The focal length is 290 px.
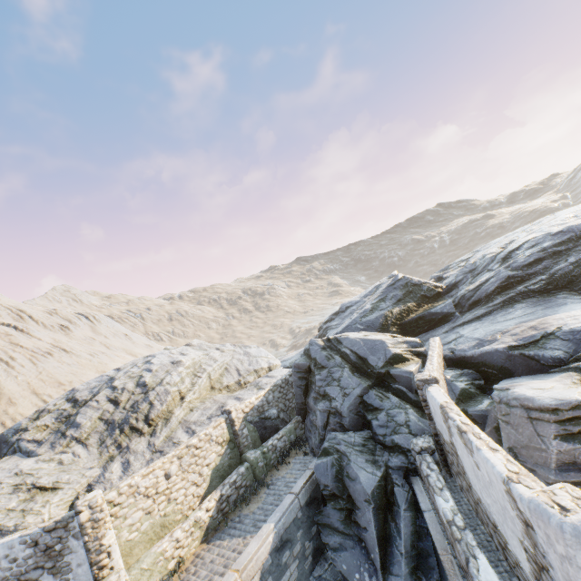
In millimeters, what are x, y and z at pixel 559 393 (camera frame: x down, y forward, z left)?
(2824, 7961, -7376)

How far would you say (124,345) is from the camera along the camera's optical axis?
68.1 meters

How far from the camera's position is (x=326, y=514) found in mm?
10906

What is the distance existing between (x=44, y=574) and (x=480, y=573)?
37.6 feet

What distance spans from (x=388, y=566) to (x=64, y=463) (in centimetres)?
1453

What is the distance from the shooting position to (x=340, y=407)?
12.2 meters

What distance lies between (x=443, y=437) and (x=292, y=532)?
6.28 meters

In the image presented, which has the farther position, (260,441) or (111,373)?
(111,373)

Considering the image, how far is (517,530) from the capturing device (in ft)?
16.3

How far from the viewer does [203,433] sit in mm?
12273

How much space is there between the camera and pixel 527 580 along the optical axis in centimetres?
538

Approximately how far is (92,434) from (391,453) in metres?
15.4

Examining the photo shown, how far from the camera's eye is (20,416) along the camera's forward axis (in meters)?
31.5

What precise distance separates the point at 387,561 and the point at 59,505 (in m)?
12.6

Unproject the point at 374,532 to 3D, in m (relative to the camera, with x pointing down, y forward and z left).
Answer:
(7.97, 9.57, -2.77)

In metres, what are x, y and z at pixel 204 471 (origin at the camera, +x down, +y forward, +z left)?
(7.36, 11.81, 3.49)

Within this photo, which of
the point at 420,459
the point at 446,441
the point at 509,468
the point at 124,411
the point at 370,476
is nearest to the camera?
the point at 509,468

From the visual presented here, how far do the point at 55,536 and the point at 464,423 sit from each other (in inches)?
462

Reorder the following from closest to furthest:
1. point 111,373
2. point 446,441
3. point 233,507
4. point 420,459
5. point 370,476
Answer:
point 446,441 → point 420,459 → point 370,476 → point 233,507 → point 111,373

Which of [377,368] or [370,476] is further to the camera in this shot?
[377,368]

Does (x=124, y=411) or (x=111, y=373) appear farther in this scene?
(x=111, y=373)

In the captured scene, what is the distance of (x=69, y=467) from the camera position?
13.5m

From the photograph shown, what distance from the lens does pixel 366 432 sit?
456 inches
